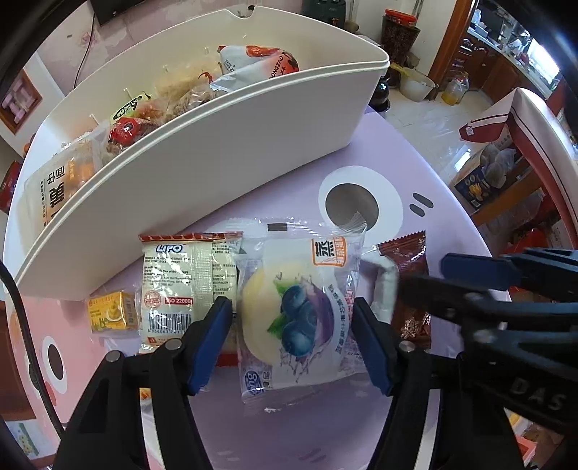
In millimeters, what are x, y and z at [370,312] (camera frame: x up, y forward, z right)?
(-30, 92, 37)

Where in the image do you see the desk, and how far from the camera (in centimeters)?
(296, 416), 11.1 centimeters

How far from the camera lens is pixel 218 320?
0.09 meters

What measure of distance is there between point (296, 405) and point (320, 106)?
0.18 metres

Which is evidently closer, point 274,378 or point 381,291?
point 274,378

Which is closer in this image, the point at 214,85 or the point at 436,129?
the point at 214,85

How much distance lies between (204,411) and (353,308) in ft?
0.40

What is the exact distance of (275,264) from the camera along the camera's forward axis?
105 millimetres

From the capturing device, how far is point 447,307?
7.7 cm

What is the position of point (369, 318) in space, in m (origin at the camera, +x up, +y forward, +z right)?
(-0.032, 0.089, 0.036)

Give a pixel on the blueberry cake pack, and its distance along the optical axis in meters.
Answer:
[293, 311], 0.094 meters

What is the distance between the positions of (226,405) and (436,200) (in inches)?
8.75

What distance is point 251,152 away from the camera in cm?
11.4

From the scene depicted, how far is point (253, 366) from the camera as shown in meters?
0.10

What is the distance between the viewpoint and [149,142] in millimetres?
70

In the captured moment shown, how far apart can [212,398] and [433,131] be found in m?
1.62

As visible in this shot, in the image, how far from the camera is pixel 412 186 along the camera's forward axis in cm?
15.8

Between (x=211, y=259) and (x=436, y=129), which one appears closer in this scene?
(x=211, y=259)

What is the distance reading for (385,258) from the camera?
0.12m
